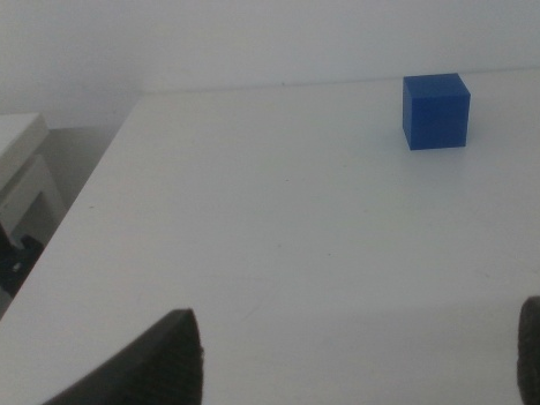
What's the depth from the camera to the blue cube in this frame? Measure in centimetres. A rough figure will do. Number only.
44
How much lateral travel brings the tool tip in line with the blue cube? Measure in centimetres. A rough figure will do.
right 7
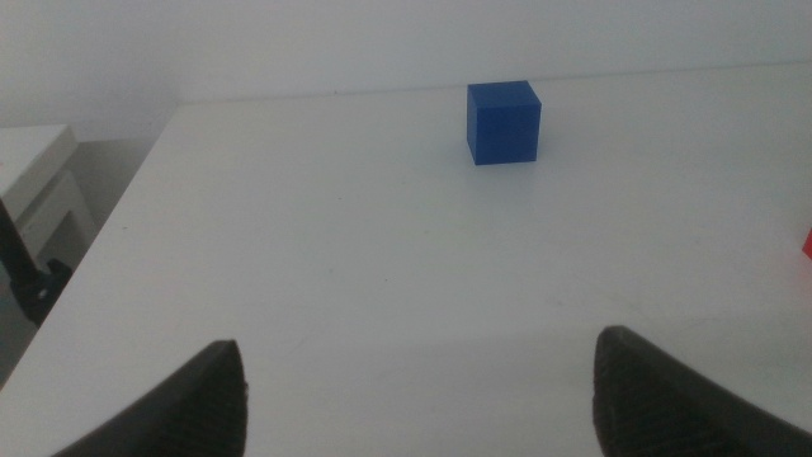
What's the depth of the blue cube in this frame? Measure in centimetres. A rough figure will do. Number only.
44
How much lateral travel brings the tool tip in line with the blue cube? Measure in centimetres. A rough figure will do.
right 7
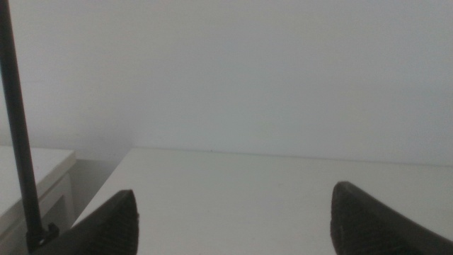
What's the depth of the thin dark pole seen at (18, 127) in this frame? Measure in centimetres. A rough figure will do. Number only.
39
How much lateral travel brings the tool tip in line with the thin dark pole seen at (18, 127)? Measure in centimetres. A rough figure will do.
left 26
